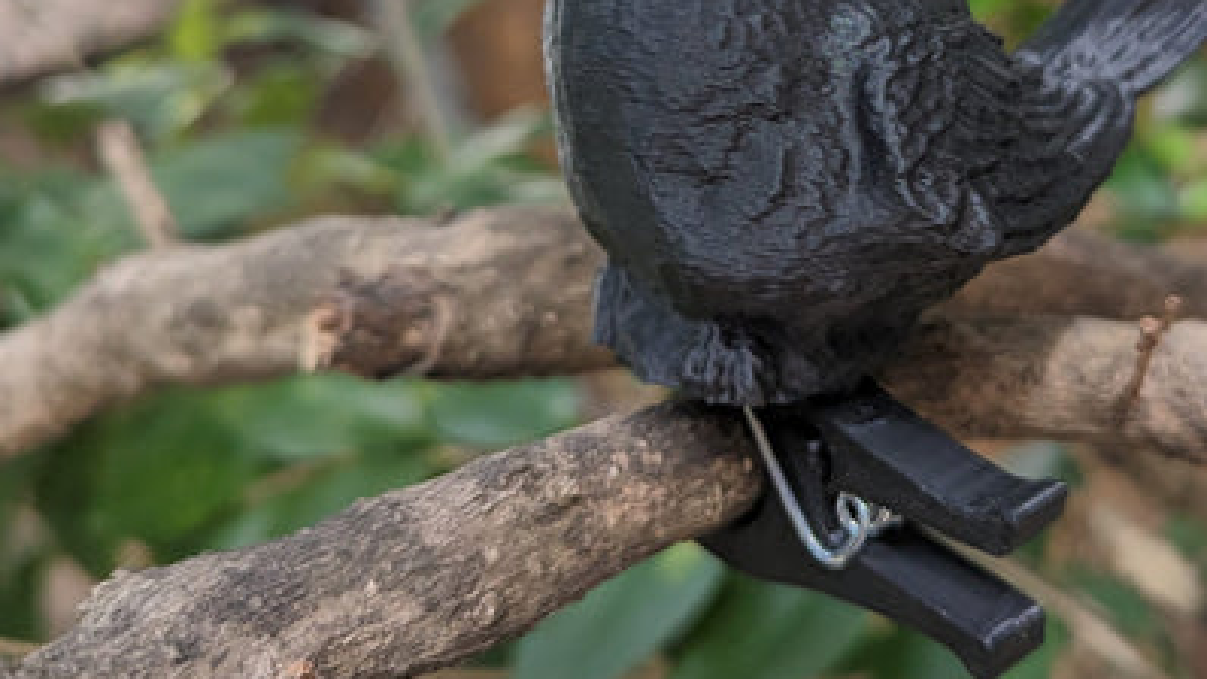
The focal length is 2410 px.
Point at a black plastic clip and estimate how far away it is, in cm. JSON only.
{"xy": [887, 522], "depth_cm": 29.7}
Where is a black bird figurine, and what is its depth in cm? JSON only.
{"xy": [820, 107], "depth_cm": 28.6}
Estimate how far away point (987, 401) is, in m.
0.321
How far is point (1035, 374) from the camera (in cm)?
31.9
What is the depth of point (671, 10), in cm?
28.3
